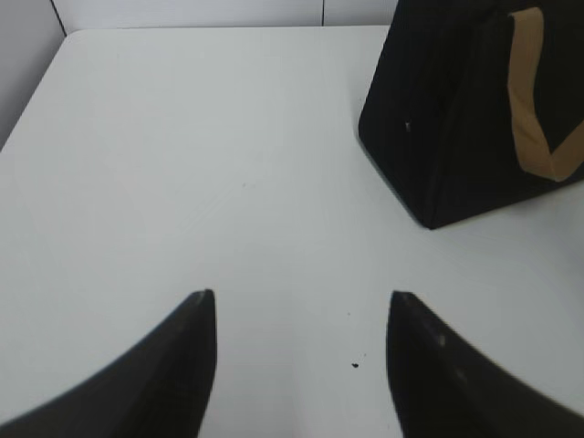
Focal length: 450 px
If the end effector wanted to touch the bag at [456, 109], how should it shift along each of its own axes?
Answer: Right by 10.5 centimeters, up by 2.8 centimeters, forward by 20.4 centimeters
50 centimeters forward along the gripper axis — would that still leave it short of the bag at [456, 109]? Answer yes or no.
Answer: No
